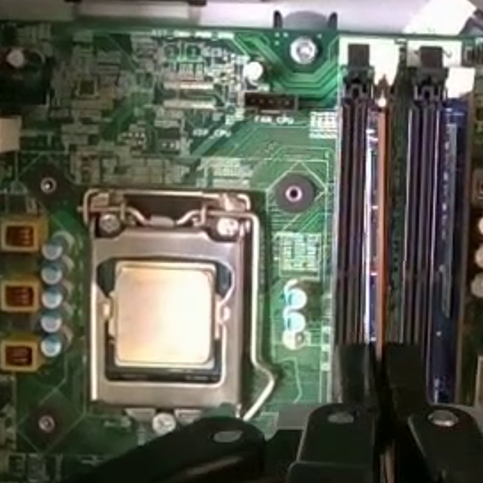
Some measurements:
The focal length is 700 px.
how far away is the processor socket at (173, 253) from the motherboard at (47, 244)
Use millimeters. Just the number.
37
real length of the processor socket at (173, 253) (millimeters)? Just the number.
67
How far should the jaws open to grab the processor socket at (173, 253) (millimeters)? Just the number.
47
